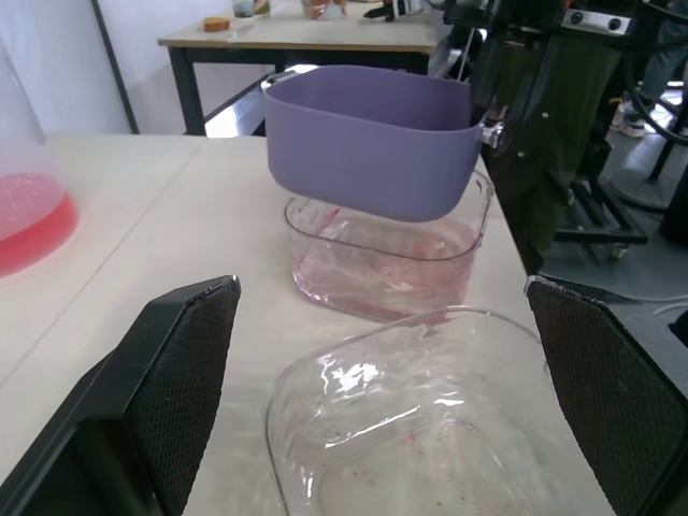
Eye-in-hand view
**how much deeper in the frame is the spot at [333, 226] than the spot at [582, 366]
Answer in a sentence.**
The spot at [333, 226] is farther by 33.5 cm.

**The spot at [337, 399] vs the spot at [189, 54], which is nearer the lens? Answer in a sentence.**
The spot at [337, 399] is the nearer one.

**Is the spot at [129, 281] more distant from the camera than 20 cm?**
yes

